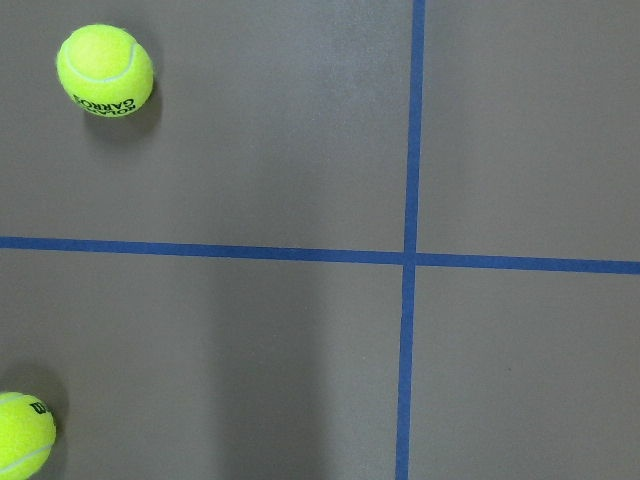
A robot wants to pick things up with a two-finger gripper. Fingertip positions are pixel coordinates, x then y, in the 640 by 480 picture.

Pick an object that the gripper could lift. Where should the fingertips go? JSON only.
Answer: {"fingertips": [[76, 120], [144, 30]]}

